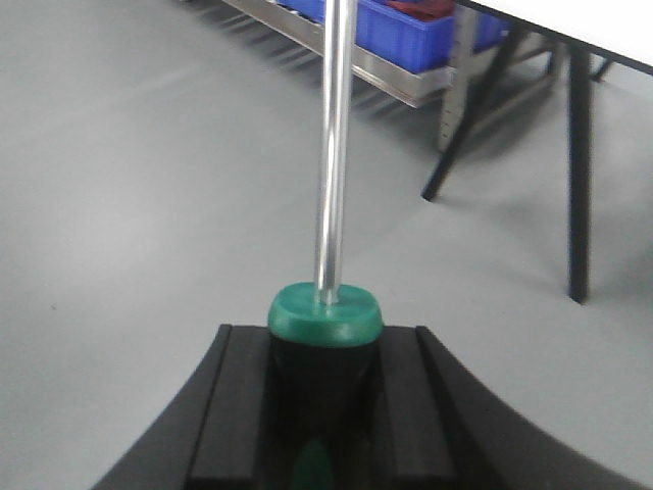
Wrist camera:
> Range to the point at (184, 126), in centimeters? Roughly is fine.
207 centimeters.
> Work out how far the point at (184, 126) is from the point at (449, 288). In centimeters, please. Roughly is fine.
126 centimeters.
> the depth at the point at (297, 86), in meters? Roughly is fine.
2.24 meters.
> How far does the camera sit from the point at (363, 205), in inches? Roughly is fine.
67 inches.
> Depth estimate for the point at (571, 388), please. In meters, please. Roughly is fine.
1.23 meters.
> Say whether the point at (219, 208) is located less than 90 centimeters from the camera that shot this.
No.
